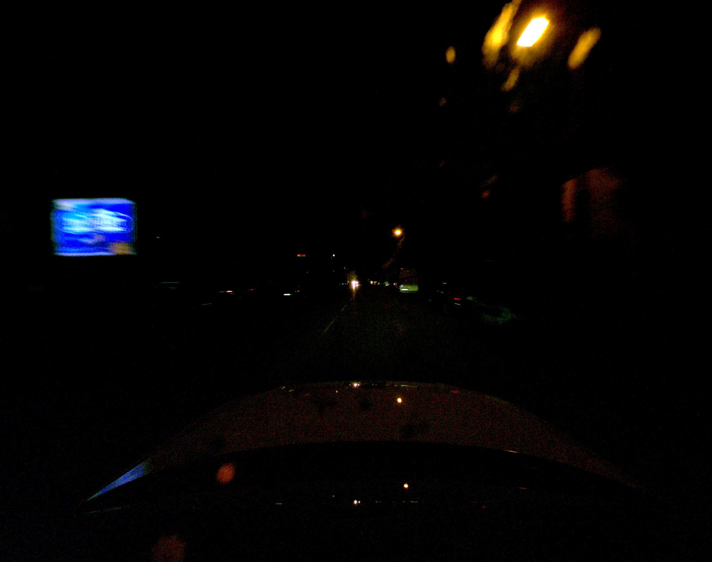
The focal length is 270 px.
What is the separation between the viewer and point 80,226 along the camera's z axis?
12.2 m

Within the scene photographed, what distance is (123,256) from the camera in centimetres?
1199

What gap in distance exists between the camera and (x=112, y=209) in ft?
39.7

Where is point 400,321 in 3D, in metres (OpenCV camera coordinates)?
(1.39, 1.48, 9.40)

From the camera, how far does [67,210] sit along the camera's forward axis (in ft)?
40.1

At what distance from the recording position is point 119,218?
39.8 ft

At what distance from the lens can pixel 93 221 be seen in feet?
39.9

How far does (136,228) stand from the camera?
1208 cm

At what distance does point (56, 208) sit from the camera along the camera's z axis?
477 inches

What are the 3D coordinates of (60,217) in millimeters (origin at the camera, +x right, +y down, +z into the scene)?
(-13727, -2802, 12169)

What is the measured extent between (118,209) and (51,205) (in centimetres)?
381

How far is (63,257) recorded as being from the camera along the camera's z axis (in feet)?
39.5

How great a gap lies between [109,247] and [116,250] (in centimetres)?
34

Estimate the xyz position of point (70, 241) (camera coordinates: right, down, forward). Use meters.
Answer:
(-13.31, -1.74, 12.21)
